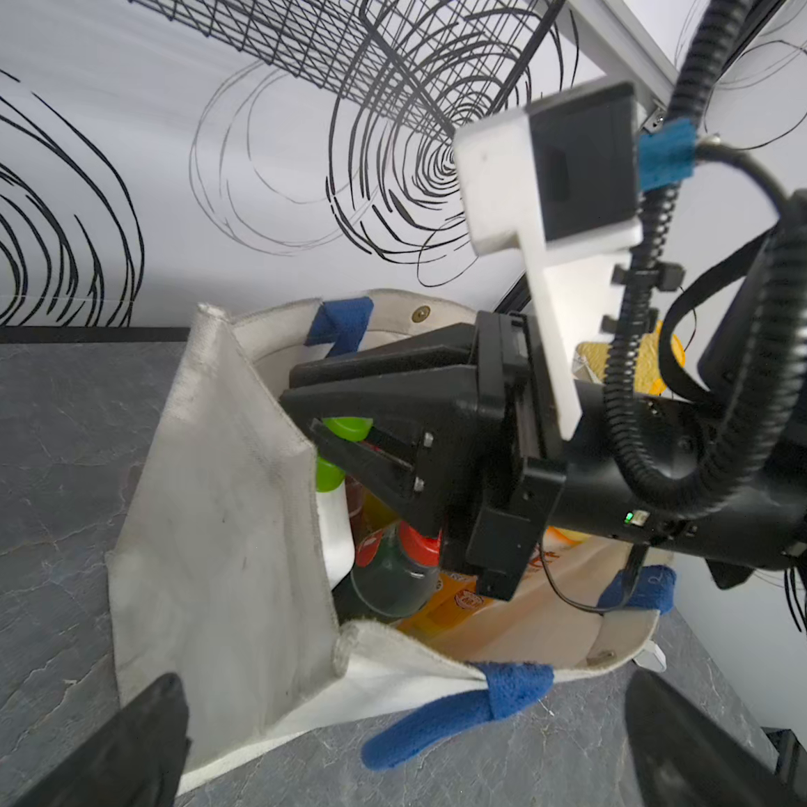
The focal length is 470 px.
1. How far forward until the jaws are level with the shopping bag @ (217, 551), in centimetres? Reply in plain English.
Only counting the approach direction, the shopping bag @ (217, 551) is forward of the fingertip plane by 11.2 centimetres.
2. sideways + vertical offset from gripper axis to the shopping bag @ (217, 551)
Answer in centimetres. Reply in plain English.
The in-plane displacement from the gripper axis to the shopping bag @ (217, 551) amounts to 9.0 centimetres left and 6.5 centimetres down.
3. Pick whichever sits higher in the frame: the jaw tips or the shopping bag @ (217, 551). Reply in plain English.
In the frame, the shopping bag @ (217, 551) appears higher than the jaw tips.
